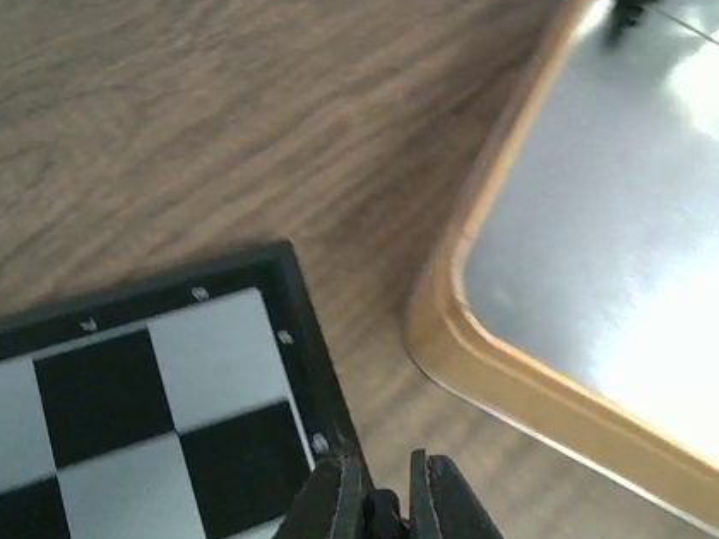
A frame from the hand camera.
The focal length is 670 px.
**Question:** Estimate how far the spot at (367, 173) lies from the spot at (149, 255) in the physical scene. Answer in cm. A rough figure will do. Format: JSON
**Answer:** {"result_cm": 8}

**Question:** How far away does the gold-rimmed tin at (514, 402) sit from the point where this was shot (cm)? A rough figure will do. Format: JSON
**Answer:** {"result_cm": 20}

